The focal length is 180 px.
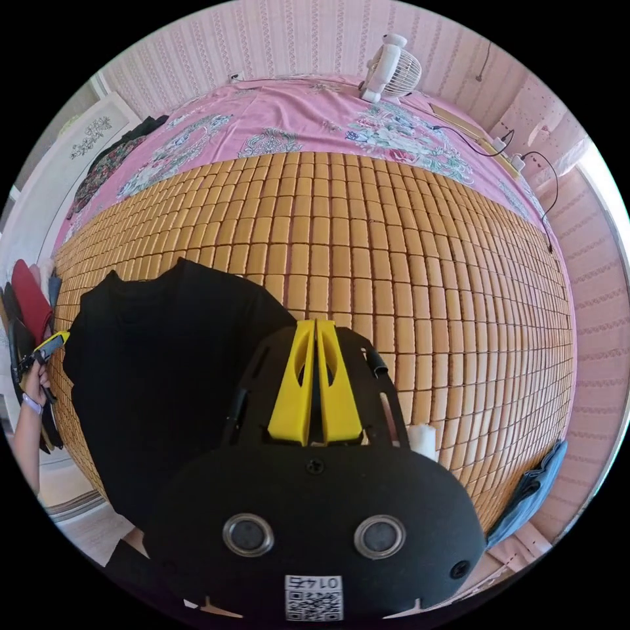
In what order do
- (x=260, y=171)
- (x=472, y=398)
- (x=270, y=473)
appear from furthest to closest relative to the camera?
(x=260, y=171), (x=472, y=398), (x=270, y=473)

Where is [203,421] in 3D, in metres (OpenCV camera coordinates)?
(-0.123, 0.109, 0.161)

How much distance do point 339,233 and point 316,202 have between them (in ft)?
0.185

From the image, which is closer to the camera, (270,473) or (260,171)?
(270,473)

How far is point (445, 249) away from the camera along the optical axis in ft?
0.642

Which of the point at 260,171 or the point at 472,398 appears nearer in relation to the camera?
the point at 472,398

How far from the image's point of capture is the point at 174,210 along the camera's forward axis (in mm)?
211

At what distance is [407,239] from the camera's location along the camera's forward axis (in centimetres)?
19.7

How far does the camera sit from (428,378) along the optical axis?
17.0 cm

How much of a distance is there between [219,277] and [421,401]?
25.7 cm

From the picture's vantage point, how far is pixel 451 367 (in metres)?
0.171

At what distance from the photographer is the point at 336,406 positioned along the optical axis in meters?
0.066

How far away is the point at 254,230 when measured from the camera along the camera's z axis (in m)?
0.198

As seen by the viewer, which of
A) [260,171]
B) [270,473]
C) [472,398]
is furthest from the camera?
[260,171]

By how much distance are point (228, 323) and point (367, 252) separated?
0.555 ft

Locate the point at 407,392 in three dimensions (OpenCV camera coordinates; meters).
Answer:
(0.094, 0.074, 0.168)

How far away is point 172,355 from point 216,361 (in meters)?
0.063

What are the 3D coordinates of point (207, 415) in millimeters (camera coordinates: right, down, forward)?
(-117, 101, 163)

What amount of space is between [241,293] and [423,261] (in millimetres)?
210

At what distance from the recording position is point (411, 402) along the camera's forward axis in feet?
0.544

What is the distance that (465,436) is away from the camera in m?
0.155

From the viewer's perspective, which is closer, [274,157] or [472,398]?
[472,398]

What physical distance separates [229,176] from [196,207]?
0.235 feet
